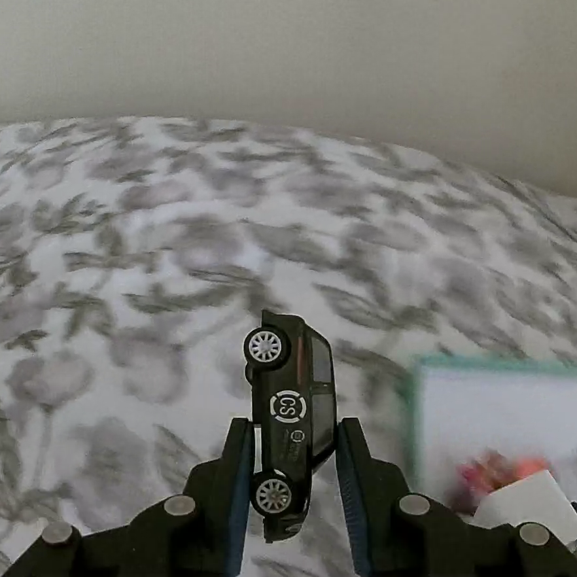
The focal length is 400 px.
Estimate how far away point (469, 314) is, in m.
0.30
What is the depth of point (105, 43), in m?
0.35
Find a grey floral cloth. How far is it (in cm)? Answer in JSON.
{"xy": [6, 334], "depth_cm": 24.6}
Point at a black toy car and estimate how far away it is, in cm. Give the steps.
Position in the image: (286, 354)
Endpoints: (287, 315), (297, 532)
Size in pixels = √((297 − 287)² + (532 − 315)²) = 217 px
Actual size ≈ 7.3 cm
Distance = focal length × actual size / size in pixels = 400 × 7.3 / 217 = 13.5 cm
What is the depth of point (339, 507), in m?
0.22
